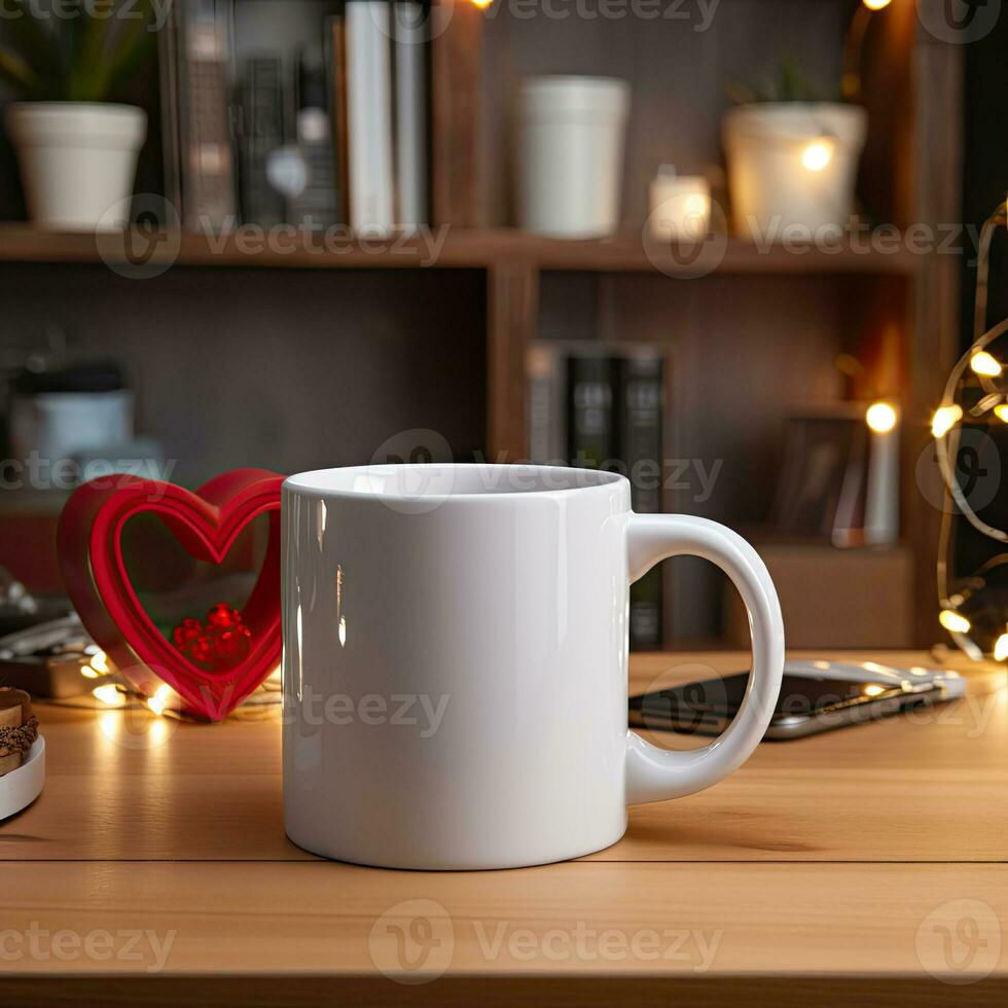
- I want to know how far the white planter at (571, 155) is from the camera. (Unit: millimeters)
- The white planter at (571, 155) appears at a camera distance of 1472 millimeters.
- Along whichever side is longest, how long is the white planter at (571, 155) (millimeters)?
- The length of the white planter at (571, 155) is about 119 millimeters.
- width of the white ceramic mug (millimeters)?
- Measured across, the white ceramic mug comes to 113 millimeters.
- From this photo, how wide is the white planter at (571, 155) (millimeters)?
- Measured across, the white planter at (571, 155) comes to 77 millimeters.
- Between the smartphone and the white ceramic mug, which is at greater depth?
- Comparing how far the smartphone and the white ceramic mug are from the camera, the farther is the smartphone.
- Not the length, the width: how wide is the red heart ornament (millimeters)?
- The red heart ornament has a width of 90 millimeters.
